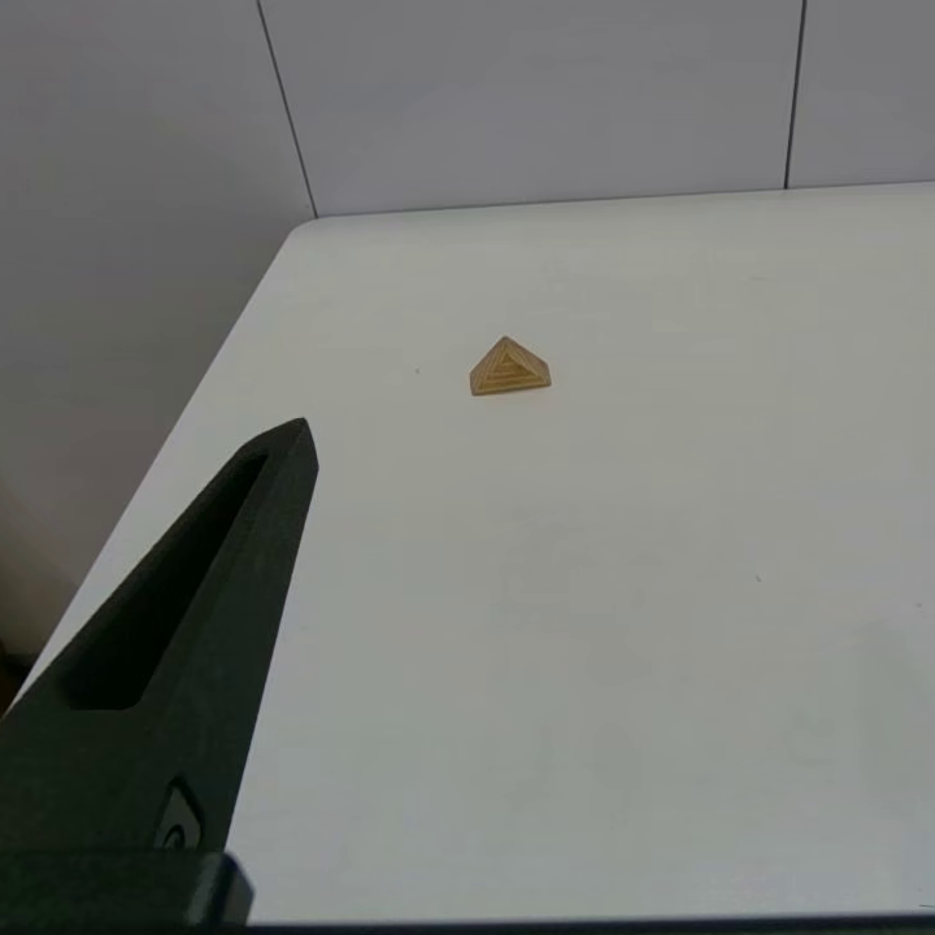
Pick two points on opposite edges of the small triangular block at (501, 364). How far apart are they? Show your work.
True size ≈ 4.2 cm
Edges: (472, 369), (541, 359)
Size in pixels = √((541 - 472)² + (369 - 359)²) = 70 px
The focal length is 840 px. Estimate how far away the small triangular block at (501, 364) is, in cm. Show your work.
Distance = focal length × true size / size in pixels = 840 × 4.2 / 70 = 50.4 cm
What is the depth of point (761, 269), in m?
0.602
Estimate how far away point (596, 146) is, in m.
0.680
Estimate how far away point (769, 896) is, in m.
0.275
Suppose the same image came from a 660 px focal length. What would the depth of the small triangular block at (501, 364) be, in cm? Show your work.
Distance = focal length × true size / size in pixels = 660 × 4.2 / 70 = 39.6 cm
